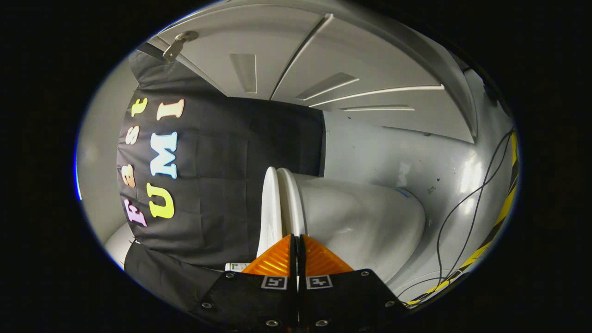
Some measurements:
[request] Could you check if point (206, 105) is closer to the camera than 20 inches? Return JSON.
[reply] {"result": false}
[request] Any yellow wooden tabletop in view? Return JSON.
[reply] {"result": false}
[request] how far away is the black cloth wall near (218, 185) from the camera in this shot
Give it in inches. Return JSON.
[reply] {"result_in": 35.1}
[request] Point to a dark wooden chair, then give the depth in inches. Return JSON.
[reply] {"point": null, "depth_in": null}
